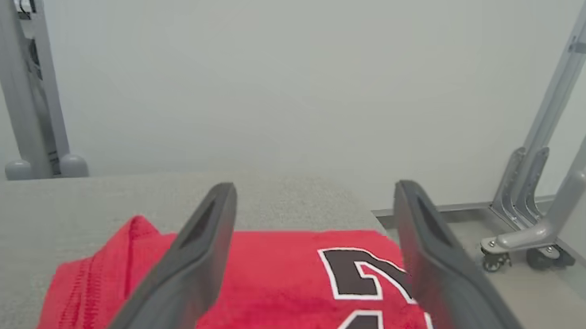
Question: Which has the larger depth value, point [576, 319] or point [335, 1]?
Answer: point [576, 319]

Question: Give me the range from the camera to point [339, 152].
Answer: 777 mm

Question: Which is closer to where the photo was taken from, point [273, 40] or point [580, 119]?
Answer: point [273, 40]

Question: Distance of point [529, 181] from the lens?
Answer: 908 mm

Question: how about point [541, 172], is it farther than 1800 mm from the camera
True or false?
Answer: false

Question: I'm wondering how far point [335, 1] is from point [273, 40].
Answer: 118 mm

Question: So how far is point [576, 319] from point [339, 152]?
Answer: 565 mm

